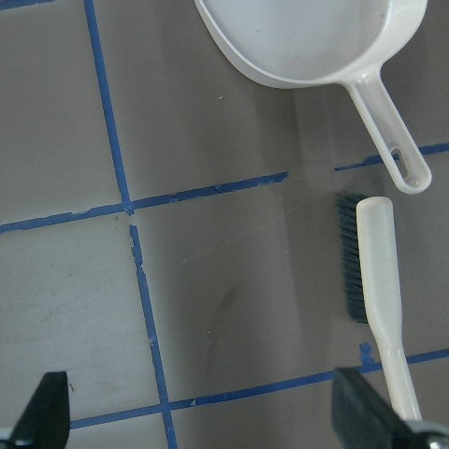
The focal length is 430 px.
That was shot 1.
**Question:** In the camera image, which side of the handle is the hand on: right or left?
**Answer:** Left

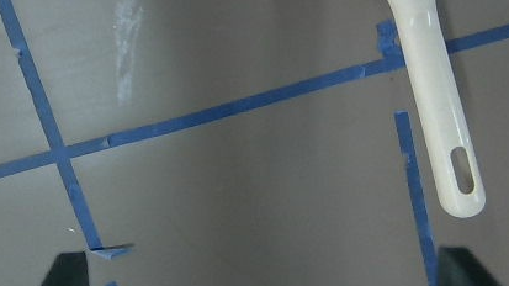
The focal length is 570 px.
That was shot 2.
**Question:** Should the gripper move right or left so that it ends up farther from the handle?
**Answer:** Left

